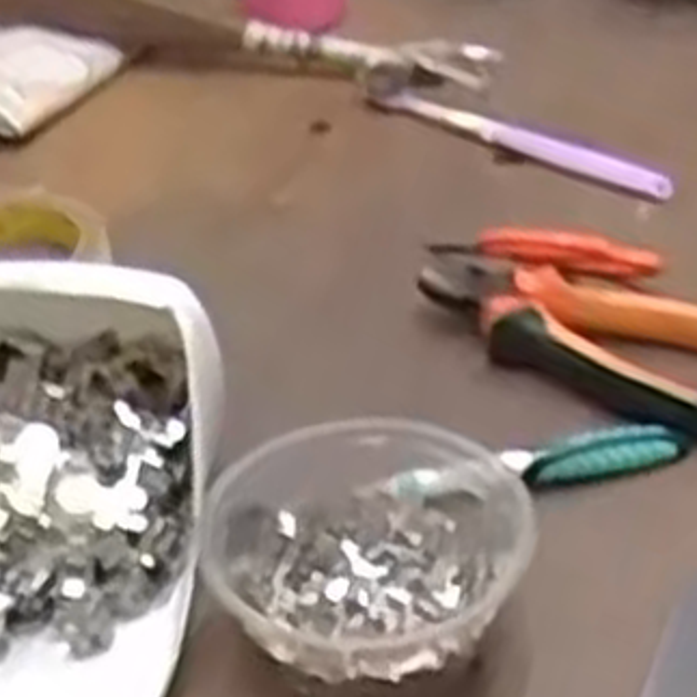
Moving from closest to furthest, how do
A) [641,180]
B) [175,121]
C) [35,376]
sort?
[35,376] < [641,180] < [175,121]

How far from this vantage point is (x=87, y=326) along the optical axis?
0.621 metres

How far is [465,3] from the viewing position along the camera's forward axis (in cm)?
96.9

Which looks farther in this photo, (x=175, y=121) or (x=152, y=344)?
(x=175, y=121)

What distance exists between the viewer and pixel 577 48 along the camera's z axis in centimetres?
88.6

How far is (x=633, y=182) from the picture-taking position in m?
0.782

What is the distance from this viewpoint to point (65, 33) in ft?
3.036

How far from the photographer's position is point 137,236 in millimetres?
762

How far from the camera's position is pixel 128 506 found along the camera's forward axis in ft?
1.854

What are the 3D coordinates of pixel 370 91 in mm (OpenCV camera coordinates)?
(11, -137, 871)

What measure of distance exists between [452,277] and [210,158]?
7.46 inches

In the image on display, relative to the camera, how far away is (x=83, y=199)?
78.2cm

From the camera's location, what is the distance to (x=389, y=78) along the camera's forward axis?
34.36 inches

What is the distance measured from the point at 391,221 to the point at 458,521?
0.241 m

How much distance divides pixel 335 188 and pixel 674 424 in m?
0.247

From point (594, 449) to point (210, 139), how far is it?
0.324 m

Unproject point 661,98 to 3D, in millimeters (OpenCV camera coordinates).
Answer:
(157, -126, 828)

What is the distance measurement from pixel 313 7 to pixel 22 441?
466mm

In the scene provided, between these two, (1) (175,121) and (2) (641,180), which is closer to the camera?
(2) (641,180)

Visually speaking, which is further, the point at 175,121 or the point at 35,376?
the point at 175,121

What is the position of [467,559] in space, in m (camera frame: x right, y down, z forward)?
(0.039, 0.070, 0.541)

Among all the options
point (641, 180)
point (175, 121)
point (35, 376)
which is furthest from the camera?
point (175, 121)

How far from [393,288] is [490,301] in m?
0.054
